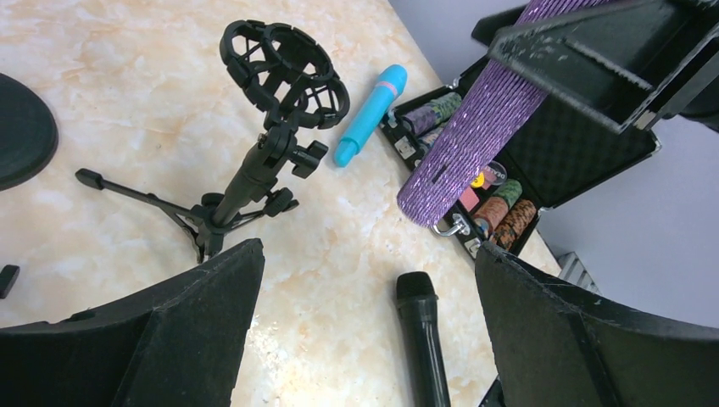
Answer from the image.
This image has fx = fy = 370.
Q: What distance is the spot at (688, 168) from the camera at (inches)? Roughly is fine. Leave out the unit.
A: 23
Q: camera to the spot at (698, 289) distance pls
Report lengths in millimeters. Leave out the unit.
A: 642
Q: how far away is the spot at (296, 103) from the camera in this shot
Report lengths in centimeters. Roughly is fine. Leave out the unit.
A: 25
